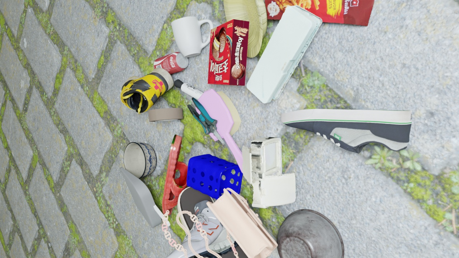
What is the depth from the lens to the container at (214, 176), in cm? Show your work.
Edge pixels: (186, 176), (242, 176)
Actual size across the view ≈ 13.9 cm
Size in pixels = 242 − 186 = 56 px
Focal length ≈ 330 px
Depth = focal length × actual size / size in pixels = 330 × 13.9 / 56 = 81.9 cm
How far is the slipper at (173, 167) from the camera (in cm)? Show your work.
Edge pixels: (182, 137), (170, 214)
Actual size across the view ≈ 21.2 cm
Size in pixels = √((182 − 170)² + (214 − 137)²) = 78 px
Depth = focal length × actual size / size in pixels = 330 × 21.2 / 78 = 89.7 cm
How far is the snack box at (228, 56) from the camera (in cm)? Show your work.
Edge pixels: (230, 20), (226, 85)
Actual size across the view ≈ 14.9 cm
Size in pixels = √((230 − 226)² + (85 − 20)²) = 65 px
Depth = focal length × actual size / size in pixels = 330 × 14.9 / 65 = 75.6 cm
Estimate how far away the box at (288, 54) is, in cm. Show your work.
Edge pixels: (308, 11), (258, 98)
Actual size across the view ≈ 20.5 cm
Size in pixels = √((308 − 258)² + (98 − 11)²) = 100 px
Depth = focal length × actual size / size in pixels = 330 × 20.5 / 100 = 67.7 cm
